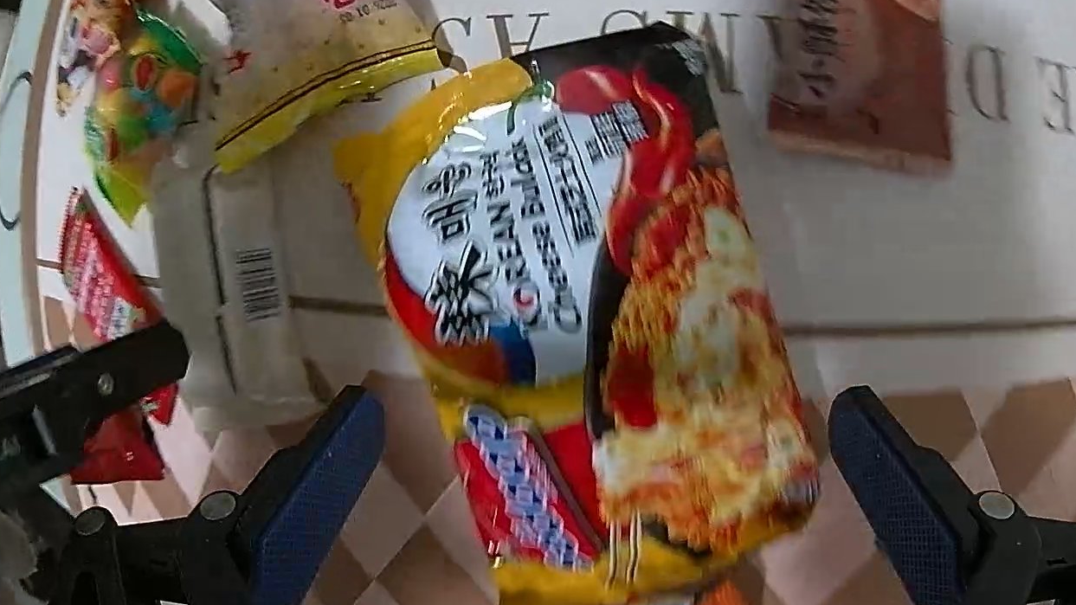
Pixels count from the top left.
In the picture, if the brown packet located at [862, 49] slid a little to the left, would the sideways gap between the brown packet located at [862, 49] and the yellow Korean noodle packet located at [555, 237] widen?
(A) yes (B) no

B

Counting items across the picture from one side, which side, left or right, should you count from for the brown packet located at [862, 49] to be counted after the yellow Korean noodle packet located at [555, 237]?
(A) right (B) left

B

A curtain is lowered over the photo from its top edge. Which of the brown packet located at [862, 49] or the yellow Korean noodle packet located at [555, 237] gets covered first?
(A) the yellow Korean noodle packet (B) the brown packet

B

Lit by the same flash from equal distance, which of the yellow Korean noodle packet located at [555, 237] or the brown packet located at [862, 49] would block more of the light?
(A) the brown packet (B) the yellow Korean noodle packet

B

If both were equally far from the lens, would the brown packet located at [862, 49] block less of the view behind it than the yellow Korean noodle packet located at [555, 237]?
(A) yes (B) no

A

